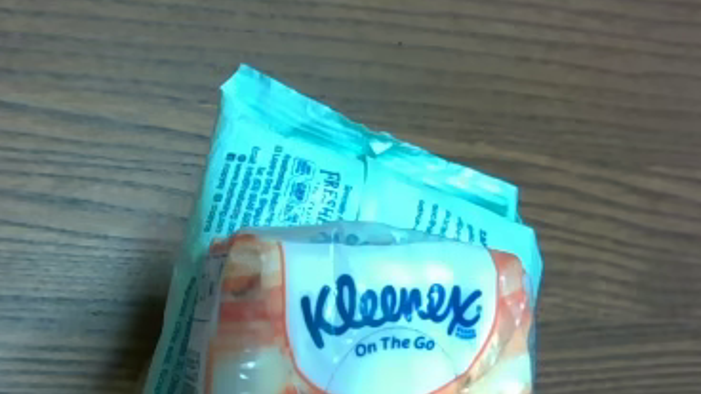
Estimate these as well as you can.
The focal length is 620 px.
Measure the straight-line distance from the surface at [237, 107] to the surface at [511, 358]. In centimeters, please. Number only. 7.0
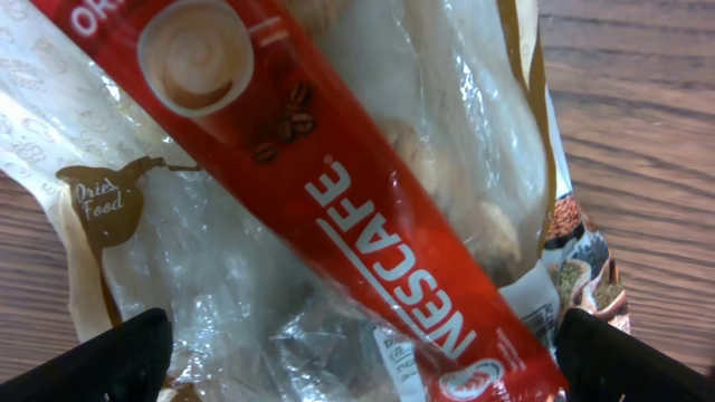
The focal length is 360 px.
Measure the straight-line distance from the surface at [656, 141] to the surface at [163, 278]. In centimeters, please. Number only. 13.8
